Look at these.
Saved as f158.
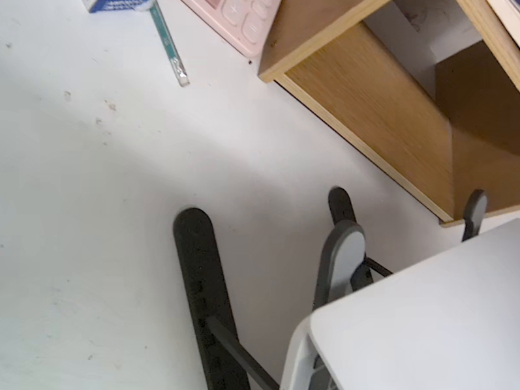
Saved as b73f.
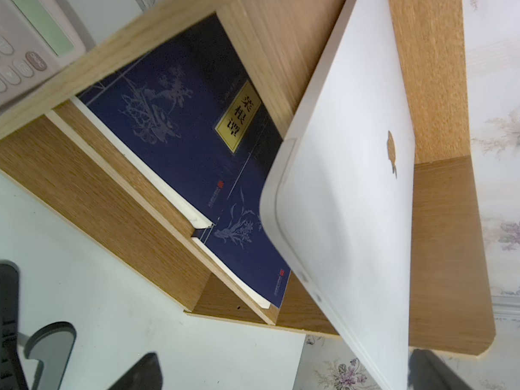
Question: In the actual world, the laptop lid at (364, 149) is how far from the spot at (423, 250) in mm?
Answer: 213 millimeters.

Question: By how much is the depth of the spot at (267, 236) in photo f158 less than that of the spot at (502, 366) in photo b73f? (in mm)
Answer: 223 millimeters.

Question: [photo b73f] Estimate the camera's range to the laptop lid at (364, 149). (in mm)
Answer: 167 millimeters.

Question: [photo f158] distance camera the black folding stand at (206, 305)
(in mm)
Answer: 289 millimeters.

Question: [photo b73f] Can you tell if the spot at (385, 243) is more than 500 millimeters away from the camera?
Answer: No.

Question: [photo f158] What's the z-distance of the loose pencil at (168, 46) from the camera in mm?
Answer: 328 millimeters.

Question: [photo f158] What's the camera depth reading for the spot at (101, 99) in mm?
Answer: 287 millimeters.

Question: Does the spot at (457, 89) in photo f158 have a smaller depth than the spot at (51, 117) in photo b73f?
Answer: No.

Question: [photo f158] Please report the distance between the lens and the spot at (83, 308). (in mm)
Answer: 246 millimeters.

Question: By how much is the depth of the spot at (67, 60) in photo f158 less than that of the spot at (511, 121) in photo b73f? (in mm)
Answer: 115 millimeters.

